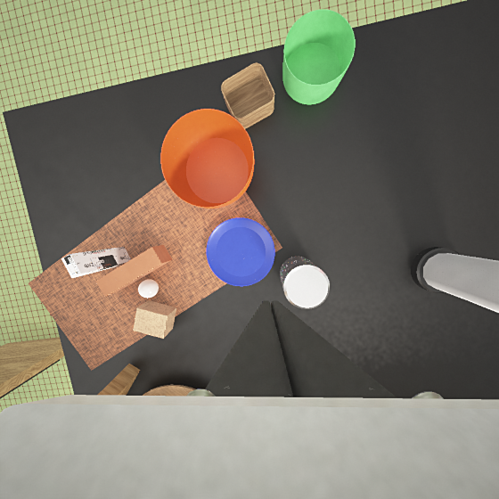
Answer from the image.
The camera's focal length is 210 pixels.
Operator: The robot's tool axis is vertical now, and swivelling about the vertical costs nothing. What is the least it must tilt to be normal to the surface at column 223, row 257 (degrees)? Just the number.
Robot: 0
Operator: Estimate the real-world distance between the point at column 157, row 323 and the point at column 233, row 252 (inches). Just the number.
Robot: 9
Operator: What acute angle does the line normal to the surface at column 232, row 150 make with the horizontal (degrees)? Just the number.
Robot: 90
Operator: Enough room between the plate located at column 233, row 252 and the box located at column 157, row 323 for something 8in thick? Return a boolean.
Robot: false
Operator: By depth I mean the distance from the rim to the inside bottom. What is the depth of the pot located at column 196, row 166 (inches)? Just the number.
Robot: 3
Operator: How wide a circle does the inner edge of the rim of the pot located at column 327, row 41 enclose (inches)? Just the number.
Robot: 4
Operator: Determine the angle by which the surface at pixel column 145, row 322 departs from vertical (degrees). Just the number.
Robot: 90
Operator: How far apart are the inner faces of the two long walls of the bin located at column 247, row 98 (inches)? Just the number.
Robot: 3
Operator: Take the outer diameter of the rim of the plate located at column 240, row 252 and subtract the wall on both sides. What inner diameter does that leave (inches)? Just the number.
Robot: 6
